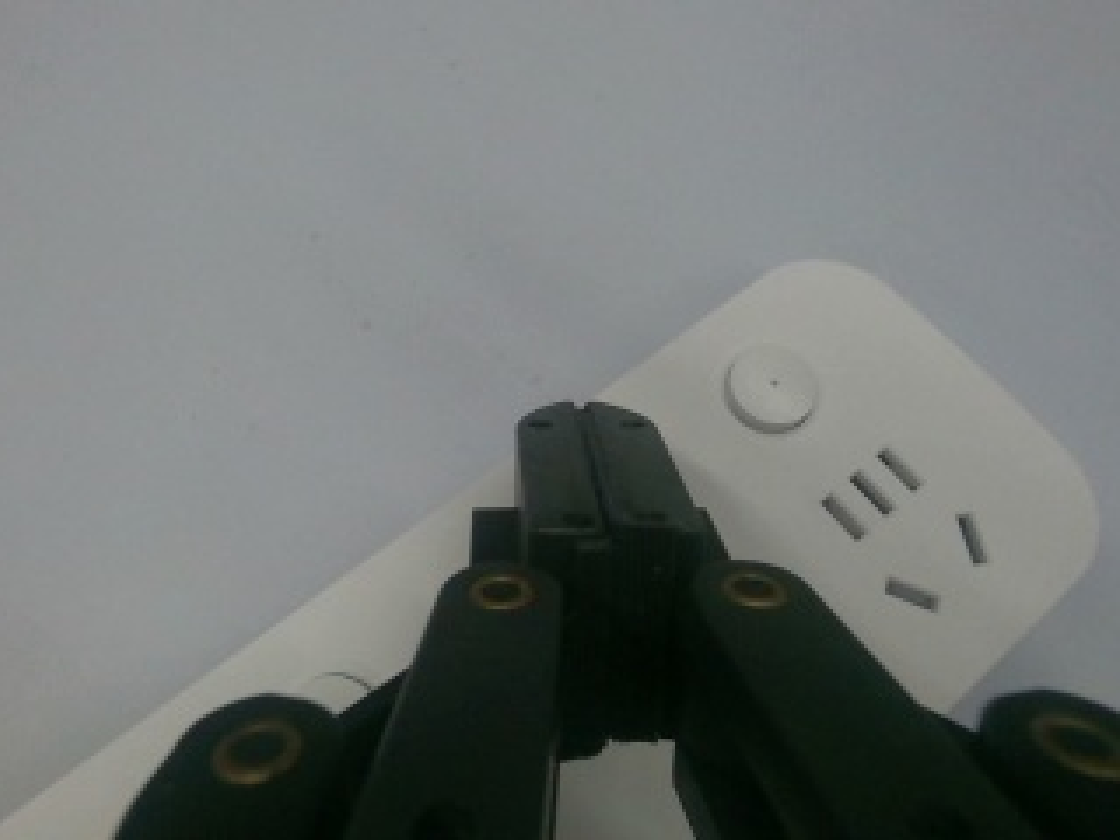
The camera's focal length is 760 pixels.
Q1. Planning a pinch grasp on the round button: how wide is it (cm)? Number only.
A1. 1.4

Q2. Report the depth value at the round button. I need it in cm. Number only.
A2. 12.0

